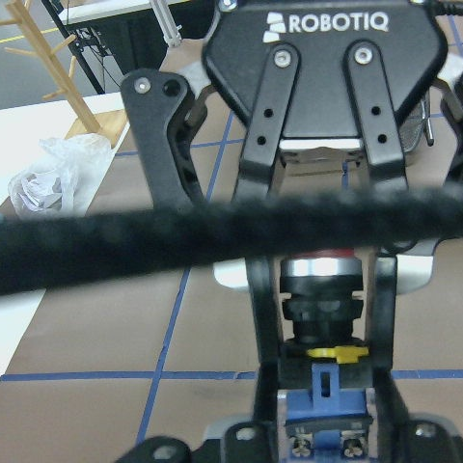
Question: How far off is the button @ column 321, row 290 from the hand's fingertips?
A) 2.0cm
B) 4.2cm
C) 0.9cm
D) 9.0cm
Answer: B

